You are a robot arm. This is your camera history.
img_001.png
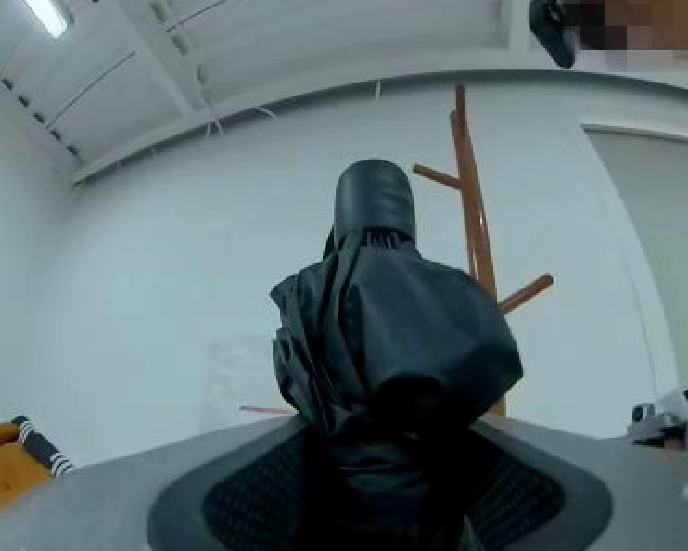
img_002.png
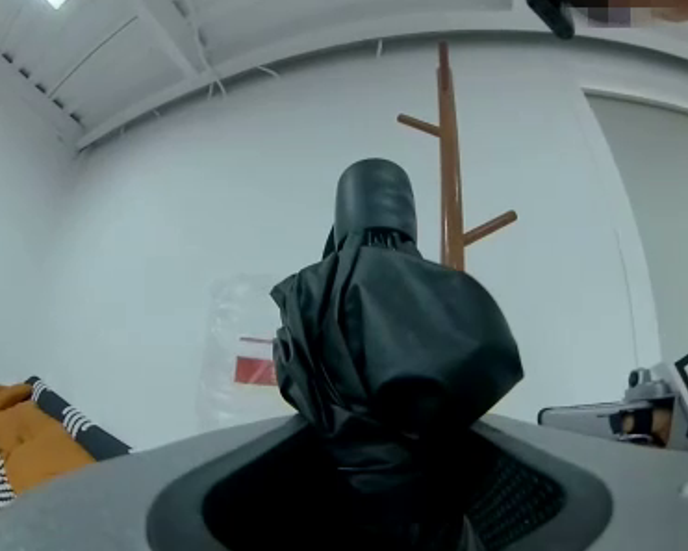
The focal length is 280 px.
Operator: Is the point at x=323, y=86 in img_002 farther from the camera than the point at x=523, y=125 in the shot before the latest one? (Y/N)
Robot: Y.
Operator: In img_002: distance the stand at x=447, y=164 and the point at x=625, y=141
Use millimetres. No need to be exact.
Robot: 1326 millimetres.
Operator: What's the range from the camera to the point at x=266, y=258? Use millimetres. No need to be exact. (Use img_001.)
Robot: 1081 millimetres.
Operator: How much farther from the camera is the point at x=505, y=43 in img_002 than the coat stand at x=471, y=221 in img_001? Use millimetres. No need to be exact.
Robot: 732 millimetres.
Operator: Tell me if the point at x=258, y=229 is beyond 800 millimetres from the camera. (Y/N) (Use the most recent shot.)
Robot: Y.
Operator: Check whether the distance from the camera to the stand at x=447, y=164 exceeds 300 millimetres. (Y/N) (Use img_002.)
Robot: Y.
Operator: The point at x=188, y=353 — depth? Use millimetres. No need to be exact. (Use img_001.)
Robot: 993 millimetres.
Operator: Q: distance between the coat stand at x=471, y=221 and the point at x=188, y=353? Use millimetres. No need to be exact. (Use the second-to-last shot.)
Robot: 1060 millimetres.
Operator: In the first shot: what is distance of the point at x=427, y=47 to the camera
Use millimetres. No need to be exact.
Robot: 1244 millimetres.
